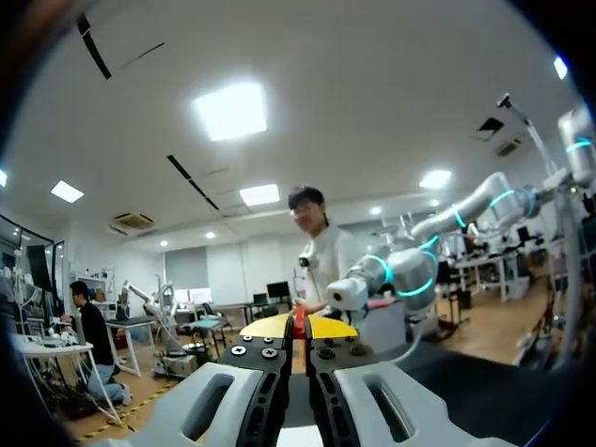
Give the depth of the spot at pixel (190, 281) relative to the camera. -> 4.84m.
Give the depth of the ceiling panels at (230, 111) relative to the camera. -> 1.47m.
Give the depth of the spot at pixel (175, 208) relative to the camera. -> 3.02m.
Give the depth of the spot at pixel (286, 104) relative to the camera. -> 1.62m.
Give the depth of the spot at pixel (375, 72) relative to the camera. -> 1.30m.
